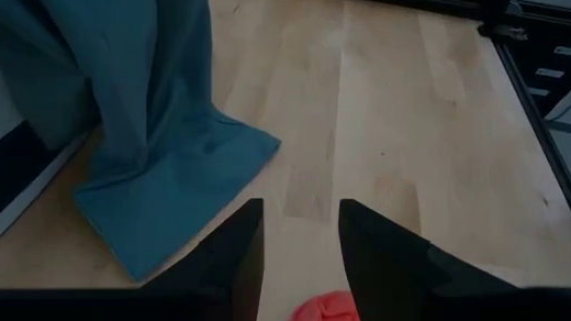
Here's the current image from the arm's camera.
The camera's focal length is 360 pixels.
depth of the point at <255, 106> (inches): 16.4
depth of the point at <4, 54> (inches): 8.1
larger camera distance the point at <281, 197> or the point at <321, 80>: point at <321, 80>
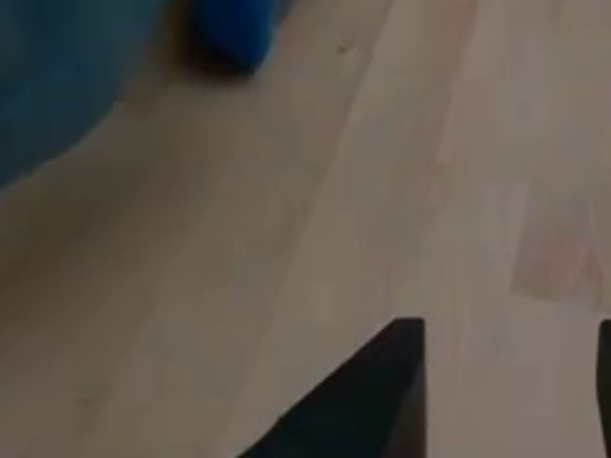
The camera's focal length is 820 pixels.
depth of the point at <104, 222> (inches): 13.5
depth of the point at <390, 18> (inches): 16.3
